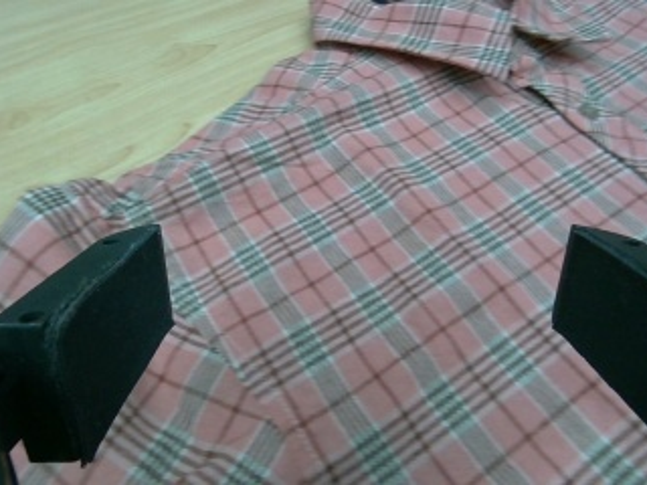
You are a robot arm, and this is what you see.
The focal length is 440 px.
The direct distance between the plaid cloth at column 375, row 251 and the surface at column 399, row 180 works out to 1.5 inches.
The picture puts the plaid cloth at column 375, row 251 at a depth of 7.5 inches.
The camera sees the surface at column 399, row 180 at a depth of 8.1 inches.
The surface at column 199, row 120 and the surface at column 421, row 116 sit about 4.9 inches from each other.
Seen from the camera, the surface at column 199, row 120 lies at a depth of 9.8 inches.
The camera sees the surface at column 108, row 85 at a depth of 10.5 inches.
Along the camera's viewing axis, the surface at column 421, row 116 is 9.5 inches out.
